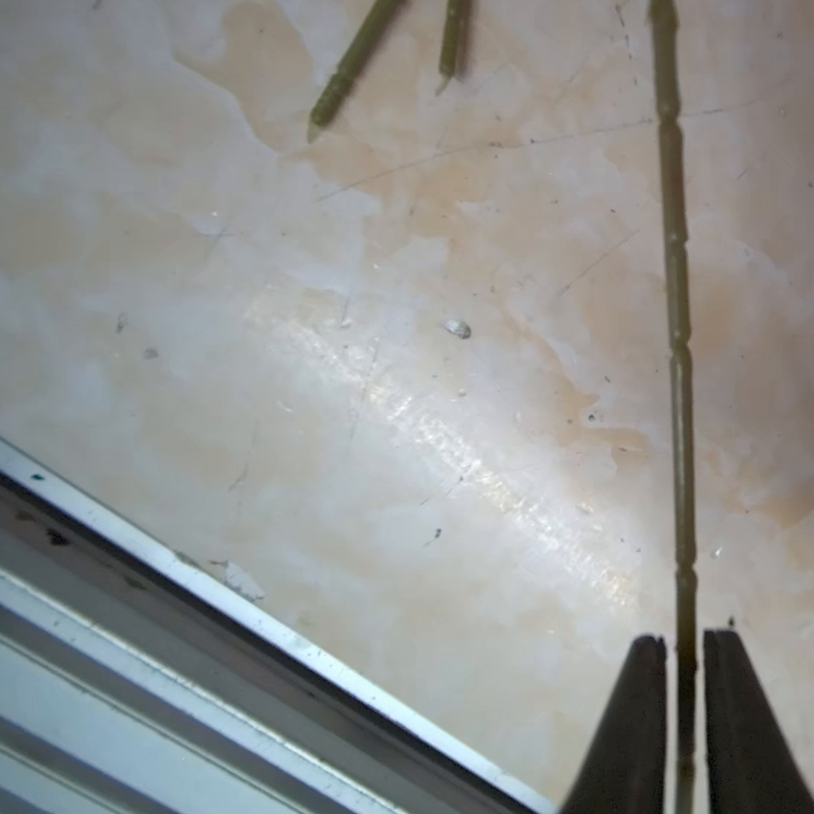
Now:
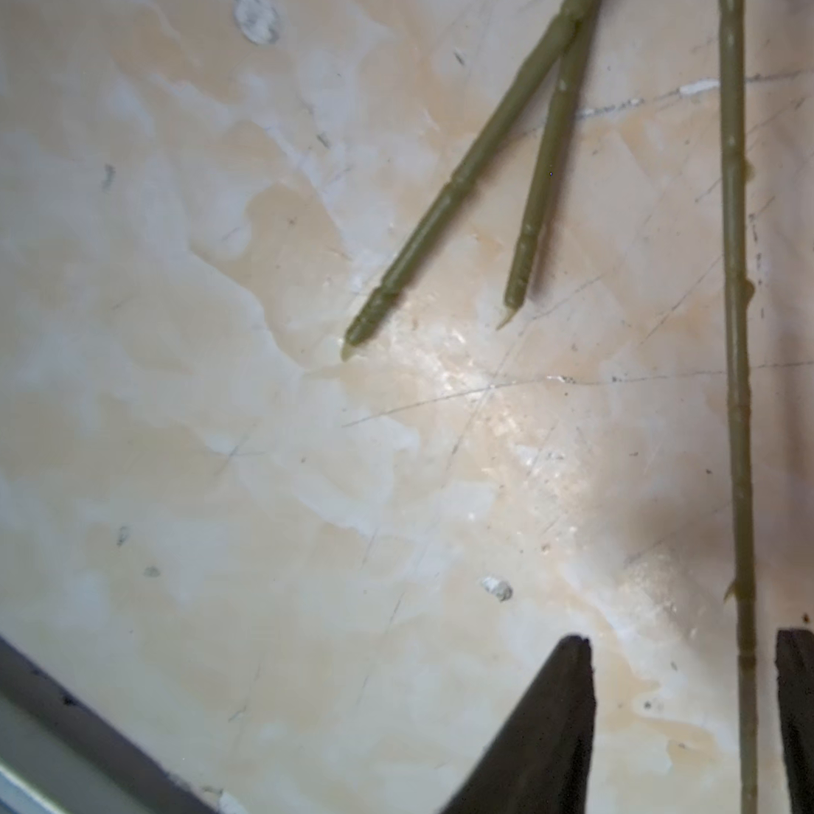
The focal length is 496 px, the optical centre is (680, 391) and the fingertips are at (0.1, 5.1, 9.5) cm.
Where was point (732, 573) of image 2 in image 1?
[647, 292]
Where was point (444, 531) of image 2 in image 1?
[410, 283]
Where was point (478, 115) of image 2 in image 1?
out of view
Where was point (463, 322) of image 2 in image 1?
[408, 104]
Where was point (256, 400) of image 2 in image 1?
[238, 185]
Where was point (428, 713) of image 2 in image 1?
[409, 454]
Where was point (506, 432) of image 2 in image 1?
[452, 192]
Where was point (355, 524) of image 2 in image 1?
[332, 286]
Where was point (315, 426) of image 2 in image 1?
[292, 202]
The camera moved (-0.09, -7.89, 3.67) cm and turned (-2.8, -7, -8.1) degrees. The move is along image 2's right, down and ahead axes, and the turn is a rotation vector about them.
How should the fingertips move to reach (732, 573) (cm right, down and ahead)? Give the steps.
In image 1: (647, 292)
Lens distortion: small
With the camera's turn undone = (647, 292) rotated by (2.8, 7, 8.1) degrees = (724, 267)
Disparity in y = 267 - 573 = -306 px
Pixels from centre = 267 - 391 = -124 px
Depth = (focal length * move down - pixels from centre * move ahead) / disparity = (496 * (-7.89) - (-124) * 3.67) / (-306) = (-3913.44 - (-455.08)) / (-306) = -3458.36 / (-306) = 11.3 cm
Right of the camera ≈ 1.2 cm
Down from the camera ≈ 3.9 cm
Offset = (right, down, depth) - fingertips = (1.2, 3.9, 11.3) - (0.1, 5.1, 9.5) = (1.1, -1.2, 1.8) cm
Between the fingers? no
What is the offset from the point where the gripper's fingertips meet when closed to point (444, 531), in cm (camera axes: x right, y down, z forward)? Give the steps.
In image 1: (410, 283)
Lens distortion: small
With the camera's turn undone = (410, 283) rotated by (2.8, 7, 8.1) degrees = (499, 232)
Disparity in y = 232 - 531 = -299 px
Pixels from centre = 232 - 391 = -159 px
Depth = (focal length * move down - pixels from centre * move ahead) / disparity = (496 * (-7.89) - (-159) * 3.67) / (-299) = (-3913.44 - (-583.53)) / (-299) = -3329.91 / (-299) = 11.1 cm
Right of the camera ≈ -5.3 cm
Down from the camera ≈ 2.9 cm
Offset = (right, down, depth) - fingertips = (-5.3, 2.9, 11.1) - (0.1, 5.1, 9.5) = (-5.4, -2.2, 1.6) cm
Between the fingers? no
